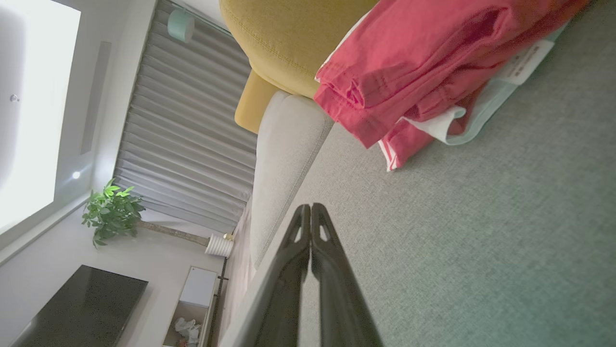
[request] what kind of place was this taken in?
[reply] a living room, by the look of it
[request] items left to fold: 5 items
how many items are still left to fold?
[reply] 5 items
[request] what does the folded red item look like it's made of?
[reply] It looks like soft woven fabric.
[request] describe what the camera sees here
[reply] A tilted view over a grey fabric sofa with folded red cloth and a mustard yellow cushion on it, with closed blinds, a leafy green plant and a dark screen in the background.
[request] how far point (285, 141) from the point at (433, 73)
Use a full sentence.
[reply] The estimated distance from the point at (433, 73) to point (285, 141) is 719 mm.
